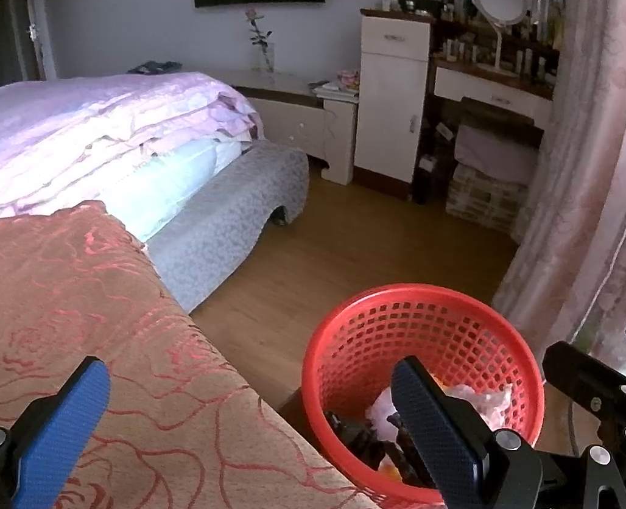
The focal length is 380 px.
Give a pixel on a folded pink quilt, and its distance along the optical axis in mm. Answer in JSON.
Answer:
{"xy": [90, 130], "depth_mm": 705}

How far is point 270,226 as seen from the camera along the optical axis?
138.4 cm

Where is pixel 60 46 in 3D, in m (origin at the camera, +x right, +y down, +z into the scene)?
(-2.535, -2.254, 2.841)

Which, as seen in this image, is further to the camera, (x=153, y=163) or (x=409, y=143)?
(x=409, y=143)

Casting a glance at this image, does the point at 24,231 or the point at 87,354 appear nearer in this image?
the point at 87,354

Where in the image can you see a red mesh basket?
(424, 325)

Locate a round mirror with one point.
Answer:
(500, 2)

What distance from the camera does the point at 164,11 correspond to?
2.091m

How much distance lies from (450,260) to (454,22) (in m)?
0.989

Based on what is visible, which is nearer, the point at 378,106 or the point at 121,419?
the point at 121,419

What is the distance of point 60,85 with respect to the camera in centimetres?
115.3

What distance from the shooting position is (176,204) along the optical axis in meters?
0.935

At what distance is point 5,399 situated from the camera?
0.536ft

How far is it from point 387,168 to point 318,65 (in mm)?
749

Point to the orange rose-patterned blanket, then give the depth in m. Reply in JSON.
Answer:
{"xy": [4, 343], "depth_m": 0.197}

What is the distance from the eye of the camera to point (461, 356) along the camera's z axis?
354 millimetres

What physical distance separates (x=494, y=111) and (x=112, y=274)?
1380mm

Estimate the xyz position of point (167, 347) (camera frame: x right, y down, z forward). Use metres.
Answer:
(-0.090, 0.059, 0.218)

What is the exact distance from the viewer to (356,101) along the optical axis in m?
1.469

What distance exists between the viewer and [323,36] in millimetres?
1736

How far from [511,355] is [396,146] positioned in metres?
1.323
